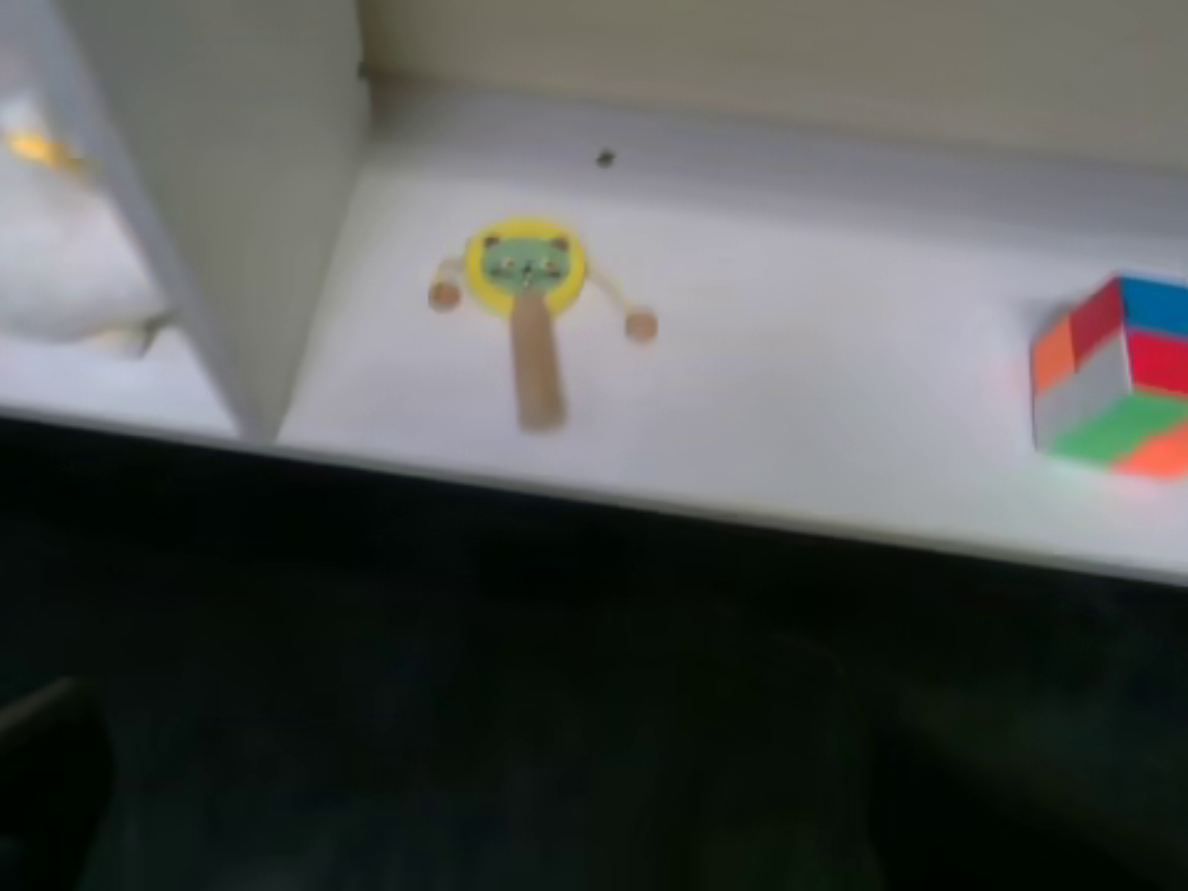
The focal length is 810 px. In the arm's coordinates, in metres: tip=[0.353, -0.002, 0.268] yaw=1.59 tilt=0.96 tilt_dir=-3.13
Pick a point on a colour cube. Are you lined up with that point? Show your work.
Colour cube: pixel (1159, 372)
Going straight down, the gripper lands at: (489, 812)
Offset right in the picture ~ 0.225 m
Offset up in the picture ~ 0.137 m
Picture right, in the arm's axes = (cos(yaw), sin(yaw)) = (cos(1.59), sin(1.59)) = (-0.019, 1.000)
Picture up, in the arm's axes = (-sin(yaw), cos(yaw)) = (-1.000, -0.019)
Move = offset right * picture right + offset up * picture up = 0.225 * (-0.019, 1.000) + 0.137 * (-1.000, -0.019) = (-0.141, 0.222) m
Goal = tip + move = (0.353, -0.002) + (-0.141, 0.222) = (0.212, 0.220) m
Distance to move = sqrt((-0.141)**2 + 0.222**2) = 0.263 m
Lined up (within 0.02 m)? 0.263 >= 0.02, so no
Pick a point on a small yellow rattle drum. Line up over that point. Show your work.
Small yellow rattle drum: pixel (525, 283)
Going straight down, the gripper lands at: (489, 812)
Offset right in the picture ~ 0.009 m
Offset up in the picture ~ 0.201 m
Picture right, in the arm's axes = (cos(yaw), sin(yaw)) = (cos(1.59), sin(1.59)) = (-0.019, 1.000)
Picture up, in the arm's axes = (-sin(yaw), cos(yaw)) = (-1.000, -0.019)
Move = offset right * picture right + offset up * picture up = 0.009 * (-0.019, 1.000) + 0.201 * (-1.000, -0.019) = (-0.201, 0.005) m
Goal = tip + move = (0.353, -0.002) + (-0.201, 0.005) = (0.152, 0.003) m
Distance to move = sqrt((-0.201)**2 + 0.005**2) = 0.201 m
Lined up already (within 0.02 m)? 0.201 >= 0.02, so no
